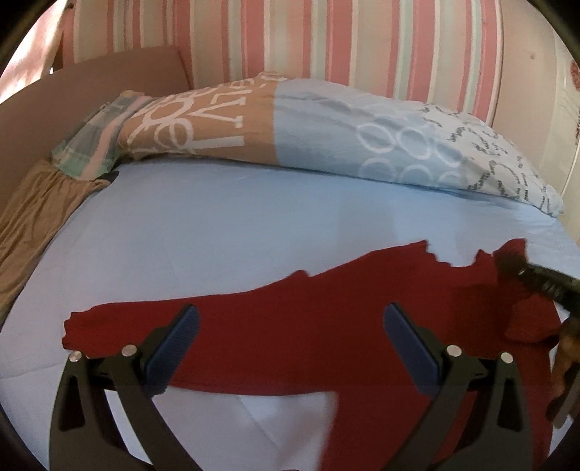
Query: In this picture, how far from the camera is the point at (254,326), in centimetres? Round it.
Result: approx. 23 centimetres
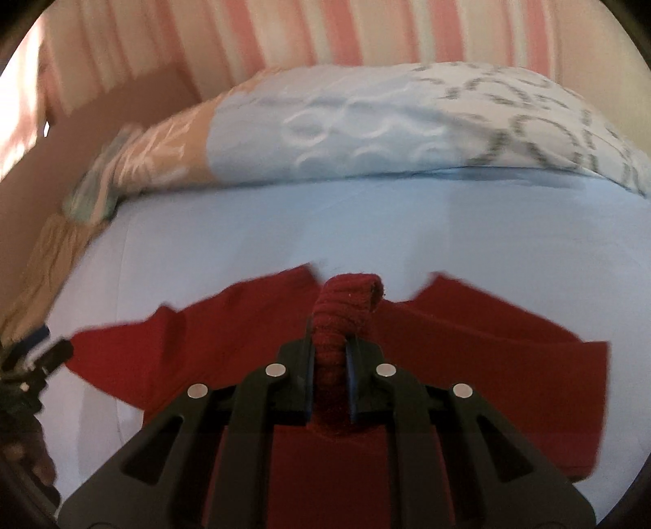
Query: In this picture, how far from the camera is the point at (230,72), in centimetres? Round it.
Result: approx. 111 centimetres
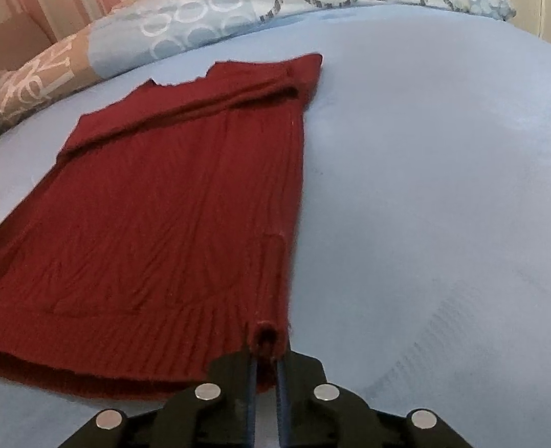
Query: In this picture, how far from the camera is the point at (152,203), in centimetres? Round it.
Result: approx. 28 centimetres
